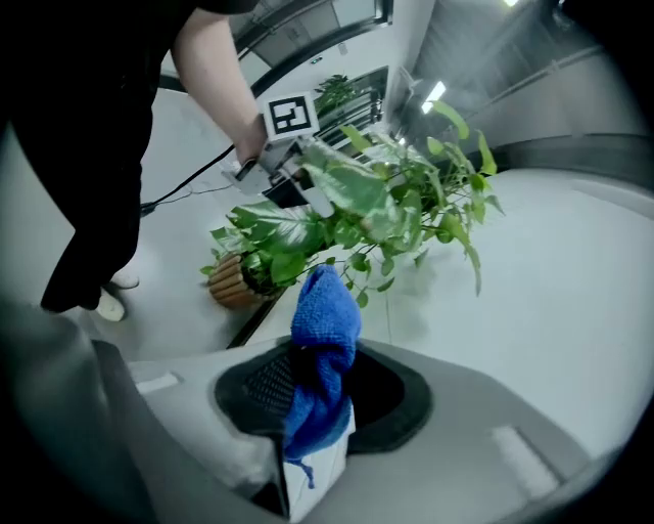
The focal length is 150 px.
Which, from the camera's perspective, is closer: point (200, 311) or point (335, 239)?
point (335, 239)

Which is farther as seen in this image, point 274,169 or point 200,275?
point 200,275

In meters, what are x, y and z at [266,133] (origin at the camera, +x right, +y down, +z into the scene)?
(-0.087, -0.184, 0.176)

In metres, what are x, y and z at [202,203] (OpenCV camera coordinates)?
(-1.081, -0.509, 1.085)

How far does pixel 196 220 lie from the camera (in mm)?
1005

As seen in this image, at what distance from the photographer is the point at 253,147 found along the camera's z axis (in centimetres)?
18.4

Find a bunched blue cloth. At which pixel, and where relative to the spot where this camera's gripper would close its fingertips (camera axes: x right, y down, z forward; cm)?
(325, 329), offset (0.6, -1.9, -3.1)

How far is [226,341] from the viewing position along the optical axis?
0.899 m

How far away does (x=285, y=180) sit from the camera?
0.714ft

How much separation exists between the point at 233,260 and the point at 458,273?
110.9 cm

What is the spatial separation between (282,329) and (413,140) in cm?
512.2

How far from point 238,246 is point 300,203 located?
1.713 ft

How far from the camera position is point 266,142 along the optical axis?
167mm

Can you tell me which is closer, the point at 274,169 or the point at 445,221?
the point at 274,169

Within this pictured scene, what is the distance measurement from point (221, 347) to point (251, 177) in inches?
44.92

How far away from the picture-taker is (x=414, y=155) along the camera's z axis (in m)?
0.314

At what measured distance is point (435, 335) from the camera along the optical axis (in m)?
0.375

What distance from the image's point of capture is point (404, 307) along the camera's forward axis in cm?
53.4
